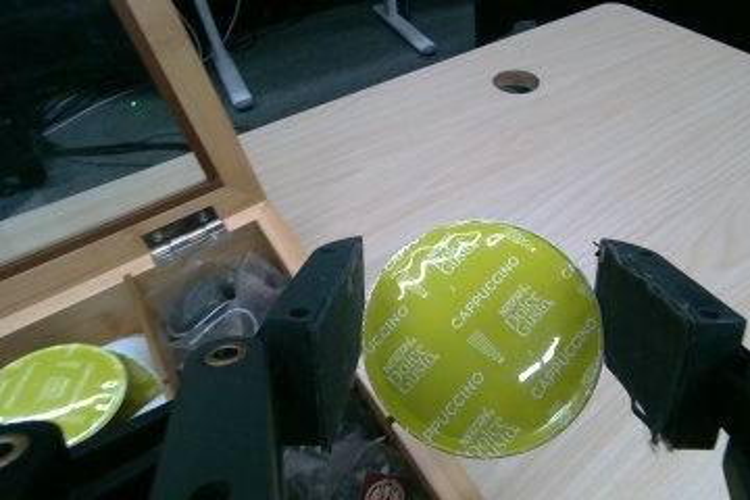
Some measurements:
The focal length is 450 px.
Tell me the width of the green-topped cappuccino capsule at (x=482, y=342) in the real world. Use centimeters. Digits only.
4.5
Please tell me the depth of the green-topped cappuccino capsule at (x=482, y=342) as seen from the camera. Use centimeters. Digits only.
8.3
